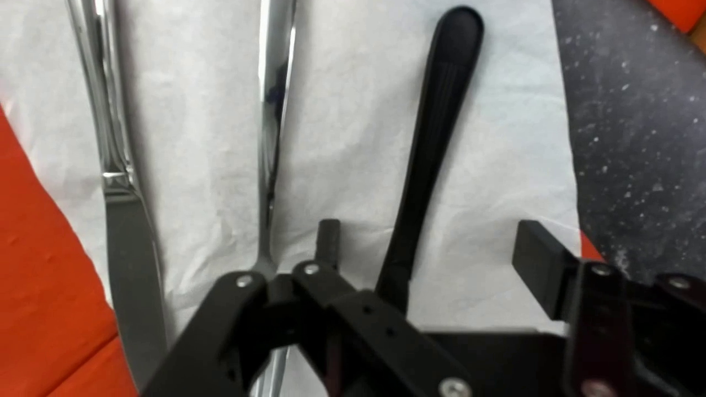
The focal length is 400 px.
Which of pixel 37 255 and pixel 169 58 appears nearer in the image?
pixel 169 58

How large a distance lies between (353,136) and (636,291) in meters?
0.102

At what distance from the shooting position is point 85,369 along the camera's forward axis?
0.180m

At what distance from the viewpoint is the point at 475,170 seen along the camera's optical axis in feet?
0.511

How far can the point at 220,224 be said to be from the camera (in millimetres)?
159

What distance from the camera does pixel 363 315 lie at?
0.092 meters

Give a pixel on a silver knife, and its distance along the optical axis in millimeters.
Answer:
(133, 242), 157 millimeters

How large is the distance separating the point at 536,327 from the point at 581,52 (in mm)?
112

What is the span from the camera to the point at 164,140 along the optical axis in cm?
14.9

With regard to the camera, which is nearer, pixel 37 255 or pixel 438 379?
pixel 438 379

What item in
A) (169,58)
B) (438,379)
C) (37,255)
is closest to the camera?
(438,379)

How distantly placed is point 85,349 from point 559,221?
8.18 inches

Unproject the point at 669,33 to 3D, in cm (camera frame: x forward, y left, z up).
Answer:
(14.5, -11.2, 6.0)

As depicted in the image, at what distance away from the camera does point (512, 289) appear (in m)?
0.170

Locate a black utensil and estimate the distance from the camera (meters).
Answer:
(436, 127), 0.149 meters

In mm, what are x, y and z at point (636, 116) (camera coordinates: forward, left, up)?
(153, -106, 32)

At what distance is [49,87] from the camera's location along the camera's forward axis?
143 mm

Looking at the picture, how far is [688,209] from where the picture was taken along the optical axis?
16.3 cm

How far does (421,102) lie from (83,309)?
16.2 cm
